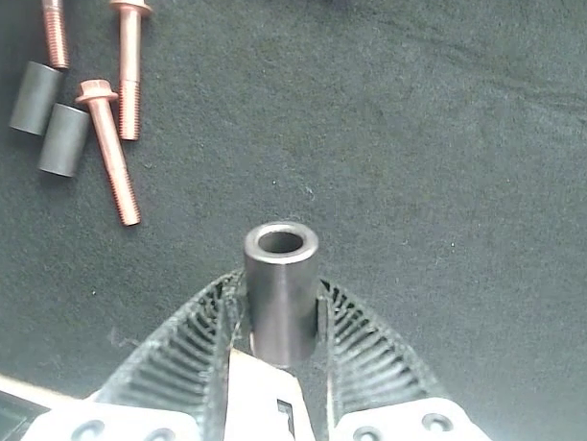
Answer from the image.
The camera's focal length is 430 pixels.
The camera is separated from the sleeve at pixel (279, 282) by eleven centimetres.
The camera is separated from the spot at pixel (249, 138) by twenty-five centimetres.
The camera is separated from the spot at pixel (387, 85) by twenty-six centimetres.
